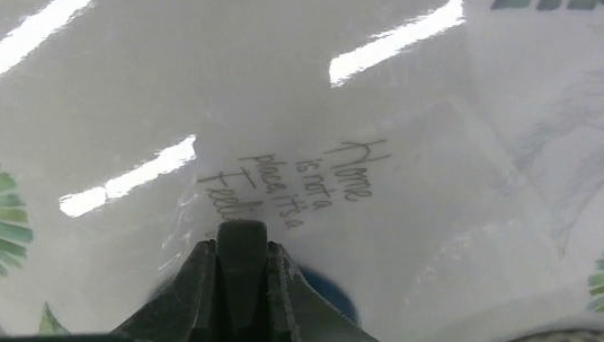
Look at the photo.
What distance separates the spot at pixel (x=100, y=35) from the camera? Answer in a sentence. In camera coordinates, the spot at pixel (x=100, y=35) has a depth of 0.124 m.
The spot at pixel (x=228, y=3) is how far from the camera? Answer in a sentence. Judging by eye, the spot at pixel (x=228, y=3) is 0.123 m from the camera.
How far is the spot at pixel (x=50, y=190) to the spot at pixel (x=437, y=220)? Reply in plain English. Straight-line distance, the spot at pixel (x=50, y=190) to the spot at pixel (x=437, y=220): 0.127 m.
